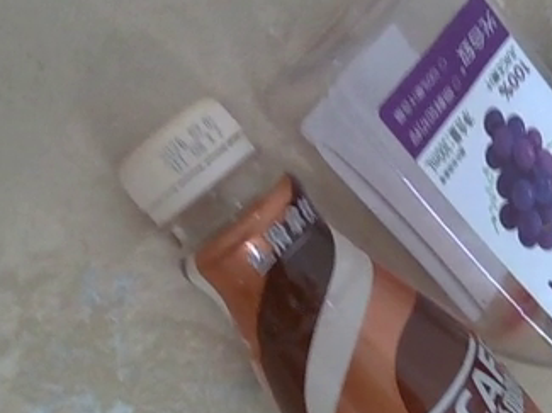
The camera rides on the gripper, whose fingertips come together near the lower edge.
- Where along the depth axis is the white cap at pixel column 189, row 160, counting from the camera? Roughly is fine.
- 154 mm
- Where does the white cap at pixel column 189, row 160 lie vertically with respect to the gripper's line of approach, according to the wrist camera? Roughly is fine.
- Up: 3 mm
- How far sideways must you move the gripper to be aligned with the white cap at pixel column 189, row 160? Roughly is fine.
- Left: 22 mm
